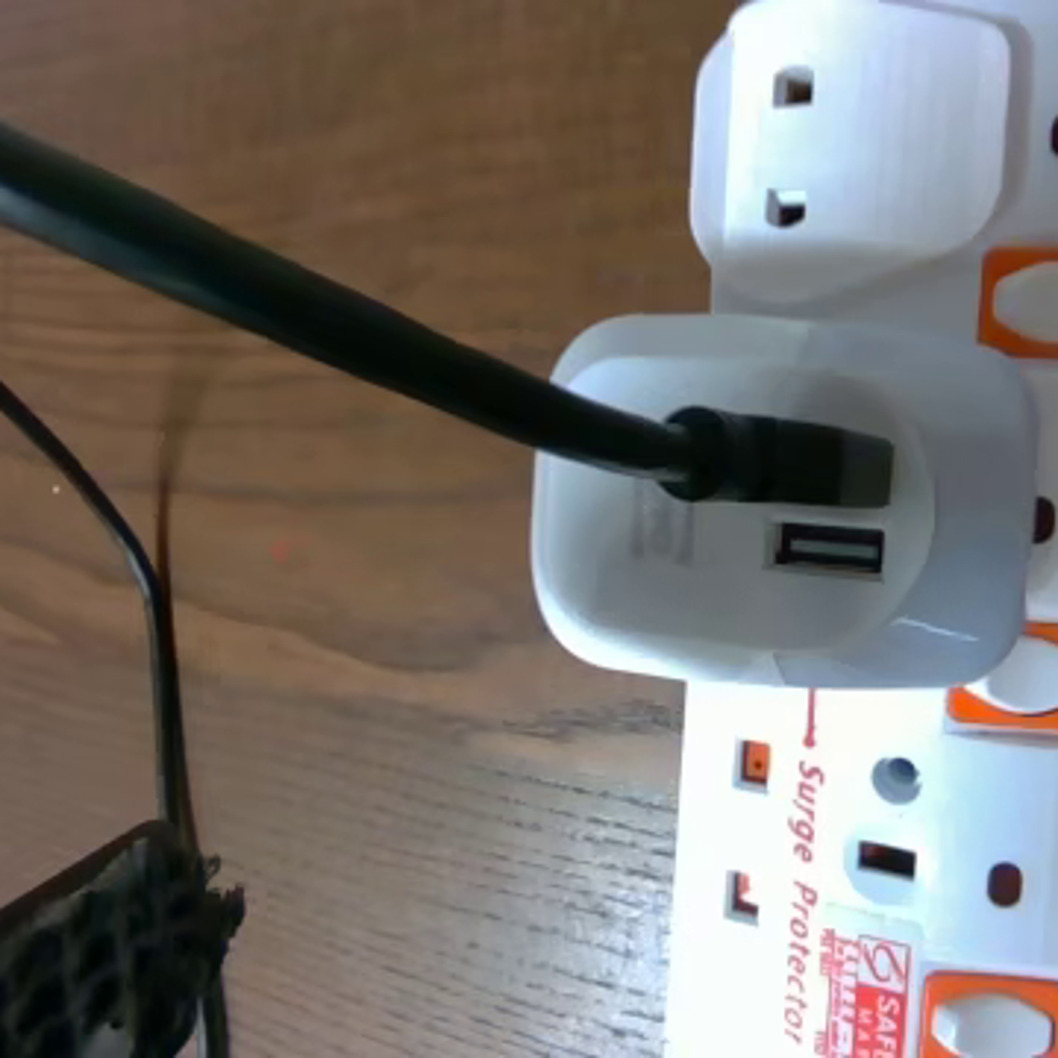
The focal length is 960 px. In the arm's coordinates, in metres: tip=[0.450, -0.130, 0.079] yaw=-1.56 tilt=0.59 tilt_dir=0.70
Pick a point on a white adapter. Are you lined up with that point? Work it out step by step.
White adapter: at (745, 592)
Spot straight below the gripper: (790, 749)
Gap right in the image ≈ 0.002 m
Gap up in the image ≈ 0.027 m
Image right, in the arm's axes = (cos(yaw), sin(yaw)) = (cos(-1.56), sin(-1.56)) = (0.011, -1.000)
Image up, in the arm's axes = (-sin(yaw), cos(yaw)) = (1.000, 0.011)
Move = gap right · image right + gap up · image up = 0.002 · (0.011, -1.000) + 0.027 · (1.000, 0.011) = (0.027, -0.002) m
Goal = tip + move = (0.450, -0.130) + (0.027, -0.002) = (0.477, -0.132) m
Length of the move = √(0.027² + (-0.002)²) = 0.027 m
Lined up (within 0.02 m)? 0.027 ≥ 0.02, so no
